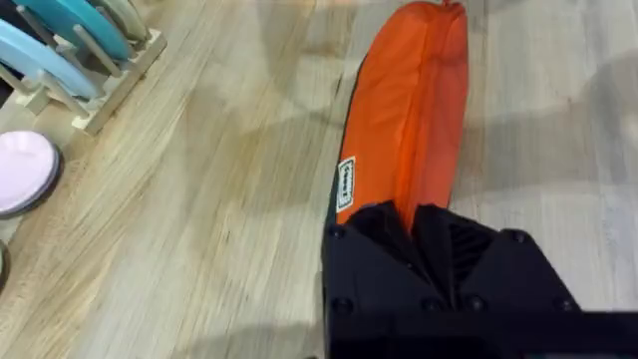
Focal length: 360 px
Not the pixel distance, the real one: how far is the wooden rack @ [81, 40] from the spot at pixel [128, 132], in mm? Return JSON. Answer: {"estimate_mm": 84}
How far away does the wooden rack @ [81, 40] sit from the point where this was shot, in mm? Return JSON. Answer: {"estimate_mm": 311}
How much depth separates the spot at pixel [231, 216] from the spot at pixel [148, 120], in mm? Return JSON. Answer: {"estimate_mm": 45}
